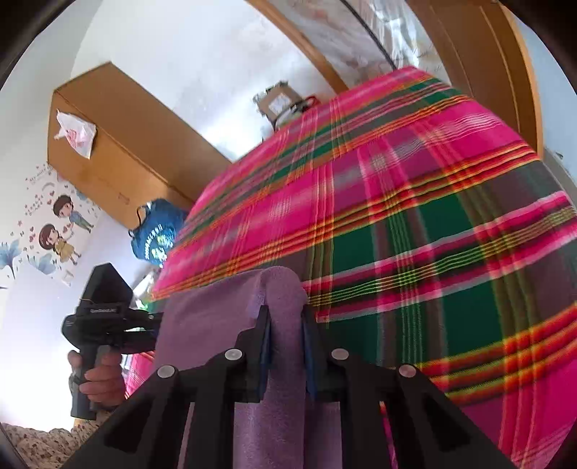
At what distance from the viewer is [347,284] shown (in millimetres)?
174

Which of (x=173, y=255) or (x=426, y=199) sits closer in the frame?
(x=426, y=199)

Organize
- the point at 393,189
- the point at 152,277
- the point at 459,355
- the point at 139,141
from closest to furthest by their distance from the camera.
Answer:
the point at 459,355 < the point at 393,189 < the point at 139,141 < the point at 152,277

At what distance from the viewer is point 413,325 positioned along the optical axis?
0.122m

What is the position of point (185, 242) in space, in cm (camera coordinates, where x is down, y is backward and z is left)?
(-2.9, -56.9, 27.9)

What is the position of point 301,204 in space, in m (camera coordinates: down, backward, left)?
(-0.063, -0.281, -0.019)

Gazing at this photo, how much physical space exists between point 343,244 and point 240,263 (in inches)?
6.22

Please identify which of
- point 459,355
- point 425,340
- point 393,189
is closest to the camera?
point 459,355

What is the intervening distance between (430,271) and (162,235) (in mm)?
1119

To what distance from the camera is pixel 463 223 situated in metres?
0.125

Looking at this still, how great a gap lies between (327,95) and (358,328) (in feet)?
5.244

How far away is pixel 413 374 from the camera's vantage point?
7.1 cm

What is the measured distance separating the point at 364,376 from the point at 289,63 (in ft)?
5.381

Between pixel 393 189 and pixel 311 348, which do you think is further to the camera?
pixel 393 189

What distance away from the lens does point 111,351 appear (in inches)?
6.80

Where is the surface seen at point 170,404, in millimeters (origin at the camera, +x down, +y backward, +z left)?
(57, -60, 44)

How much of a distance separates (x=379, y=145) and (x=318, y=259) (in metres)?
0.167

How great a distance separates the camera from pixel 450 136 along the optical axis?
0.160 metres

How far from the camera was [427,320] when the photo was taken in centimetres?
11.7

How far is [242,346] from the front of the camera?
10.0cm

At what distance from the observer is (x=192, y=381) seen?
76 mm

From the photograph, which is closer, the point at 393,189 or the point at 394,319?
the point at 394,319

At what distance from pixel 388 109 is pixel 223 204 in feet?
1.341
